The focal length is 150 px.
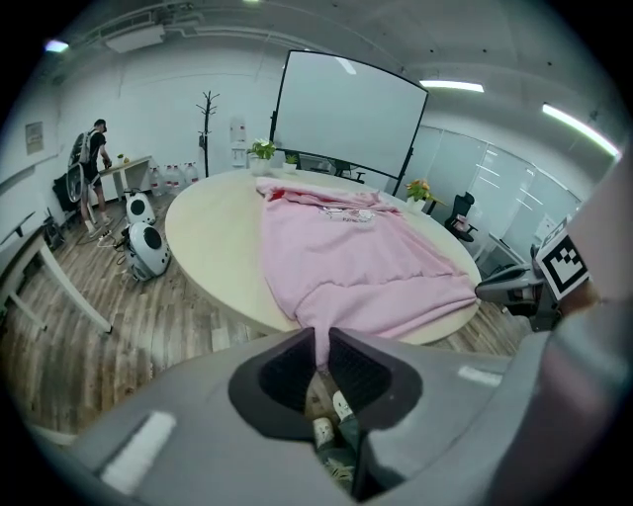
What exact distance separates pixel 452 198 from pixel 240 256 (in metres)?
3.919

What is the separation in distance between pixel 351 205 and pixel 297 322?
0.343 metres

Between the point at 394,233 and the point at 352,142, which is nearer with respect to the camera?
the point at 394,233

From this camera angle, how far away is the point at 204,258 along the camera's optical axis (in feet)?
0.506

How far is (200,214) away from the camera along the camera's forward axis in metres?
0.229

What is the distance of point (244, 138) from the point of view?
208.6 cm

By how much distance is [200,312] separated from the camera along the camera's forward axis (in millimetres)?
742

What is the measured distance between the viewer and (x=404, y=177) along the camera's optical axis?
3.524m

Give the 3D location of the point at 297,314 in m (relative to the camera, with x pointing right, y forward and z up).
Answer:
(-0.019, 0.128, -0.053)

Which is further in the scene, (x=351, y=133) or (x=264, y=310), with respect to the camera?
(x=351, y=133)

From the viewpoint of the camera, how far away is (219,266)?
0.496 ft

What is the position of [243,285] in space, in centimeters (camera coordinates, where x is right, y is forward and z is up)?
(-7.6, 14.2, -3.0)

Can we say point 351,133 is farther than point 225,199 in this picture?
Yes

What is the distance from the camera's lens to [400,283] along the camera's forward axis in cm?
18.1

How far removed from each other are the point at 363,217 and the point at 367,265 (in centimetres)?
18.4

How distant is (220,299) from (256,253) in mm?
76

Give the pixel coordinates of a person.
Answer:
(93, 167)

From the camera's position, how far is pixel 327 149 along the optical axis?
110.6 centimetres
